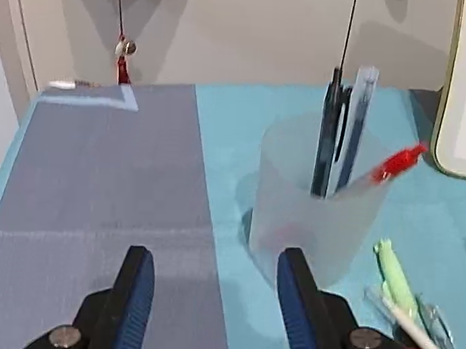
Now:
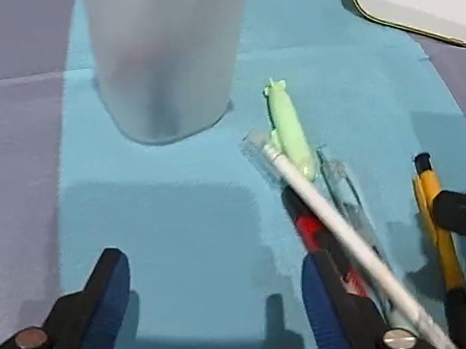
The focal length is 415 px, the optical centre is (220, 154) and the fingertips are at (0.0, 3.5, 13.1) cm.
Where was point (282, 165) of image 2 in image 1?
[396, 311]
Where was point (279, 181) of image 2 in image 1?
[393, 323]
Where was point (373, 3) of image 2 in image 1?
[450, 160]
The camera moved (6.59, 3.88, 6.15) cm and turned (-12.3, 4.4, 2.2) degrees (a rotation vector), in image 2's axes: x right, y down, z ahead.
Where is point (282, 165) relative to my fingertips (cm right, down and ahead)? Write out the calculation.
Same point in image 1: (396, 311)
Lens distortion: too large to triangulate
Depth by eye ≈ 19.1 cm
Right of the camera = (x − centre x) × depth / focal length = (282 − 220) × 19.1 / 415 = 2.9 cm
Down from the camera = (y − centre y) × depth / focal length = (165 − 154) × 19.1 / 415 = 0.5 cm
From the fingertips = (right, down, depth) − fingertips = (2.9, 0.5, 19.1) − (0.0, 3.5, 13.1) = (2.9, -3.0, 6.0) cm
Between the fingers? no
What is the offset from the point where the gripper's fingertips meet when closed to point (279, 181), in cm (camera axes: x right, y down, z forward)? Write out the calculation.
Same point in image 1: (393, 323)
Lens distortion: too large to triangulate
Depth by eye ≈ 20.2 cm
Right of the camera = (x − centre x) × depth / focal length = (279 − 220) × 20.2 / 415 = 2.9 cm
Down from the camera = (y − centre y) × depth / focal length = (181 − 154) × 20.2 / 415 = 1.3 cm
From the fingertips = (right, down, depth) − fingertips = (2.9, 1.3, 20.2) − (0.0, 3.5, 13.1) = (2.9, -2.2, 7.1) cm
Between the fingers? no
